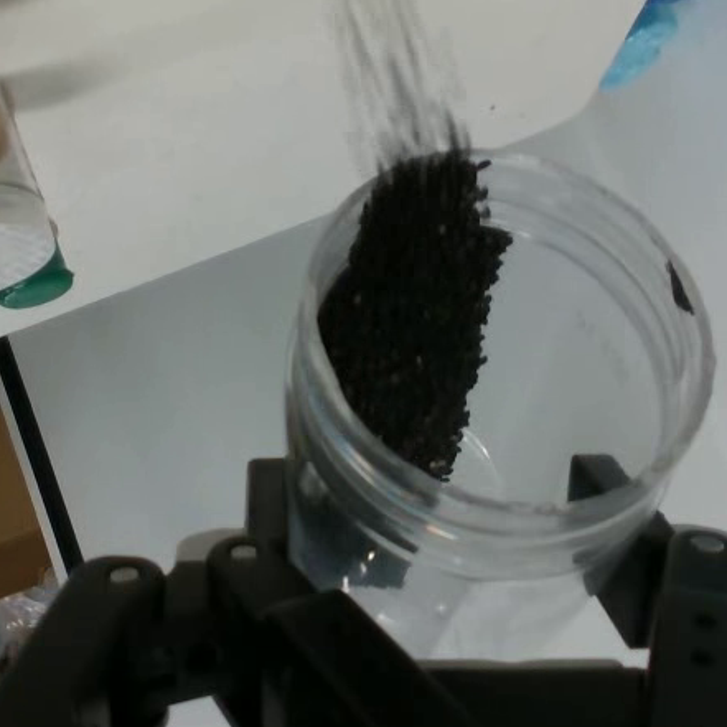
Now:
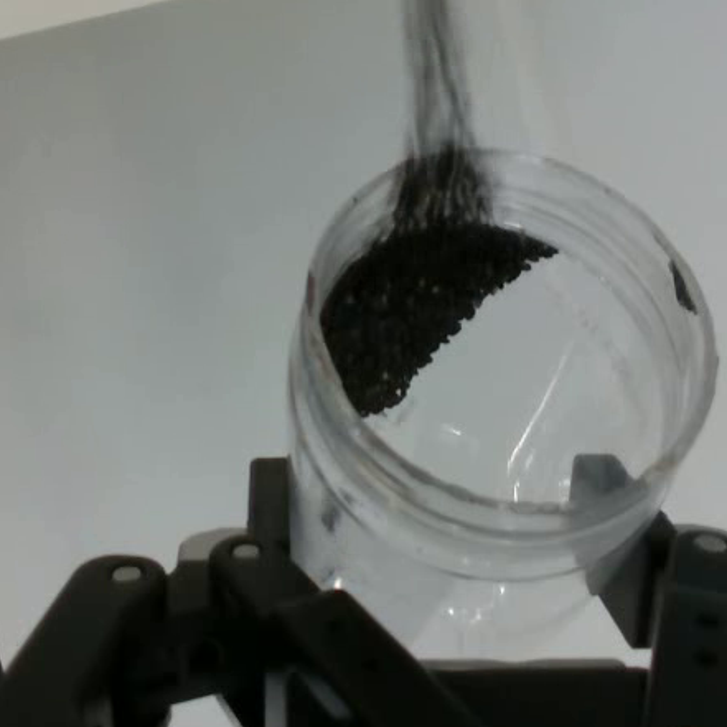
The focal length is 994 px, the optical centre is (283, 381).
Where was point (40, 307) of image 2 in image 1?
[197, 513]
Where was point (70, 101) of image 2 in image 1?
[212, 323]
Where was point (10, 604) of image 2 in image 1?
out of view
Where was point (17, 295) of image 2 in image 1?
[175, 504]
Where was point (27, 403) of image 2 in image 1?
hidden
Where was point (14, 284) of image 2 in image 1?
[172, 493]
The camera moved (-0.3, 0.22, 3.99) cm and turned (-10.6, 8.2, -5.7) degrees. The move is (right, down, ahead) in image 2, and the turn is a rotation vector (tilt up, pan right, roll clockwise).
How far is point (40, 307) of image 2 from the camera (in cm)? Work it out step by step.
Same point in image 1: (197, 513)
Lens distortion: small
Corrected for the turn = (197, 513) rotated by (10.6, -8.2, 5.7) degrees = (48, 313)
Shift in x = 48 - 40 = 8 px, too small to triangulate
Estimated depth ~ 98.9 cm
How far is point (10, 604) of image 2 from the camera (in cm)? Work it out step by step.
Same point in image 1: out of view, so can't triangulate
Estimated depth ~ 100.4 cm
